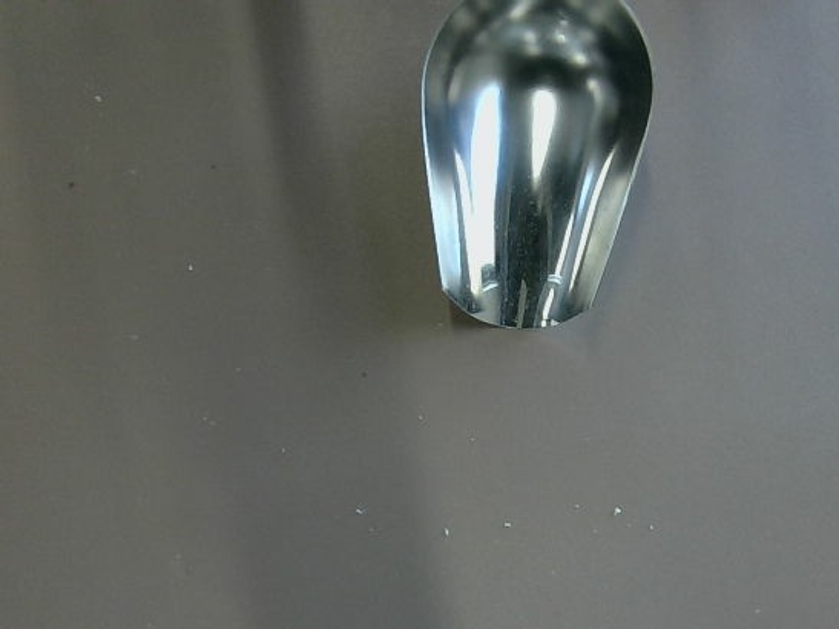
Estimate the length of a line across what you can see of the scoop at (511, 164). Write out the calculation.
Actual size ~ 9.1 cm
Endpoints: (425, 164), (637, 164)
Apparent size = 637 - 425 = 212 px
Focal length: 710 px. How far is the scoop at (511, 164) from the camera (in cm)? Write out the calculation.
Depth = focal length * actual size / apparent size = 710 * 9.1 / 212 = 30.5 cm
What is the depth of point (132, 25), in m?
0.338
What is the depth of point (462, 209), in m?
0.310
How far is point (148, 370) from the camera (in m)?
0.339
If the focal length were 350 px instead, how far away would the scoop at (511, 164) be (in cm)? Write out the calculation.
Depth = focal length * actual size / apparent size = 350 * 9.1 / 212 = 15.0 cm
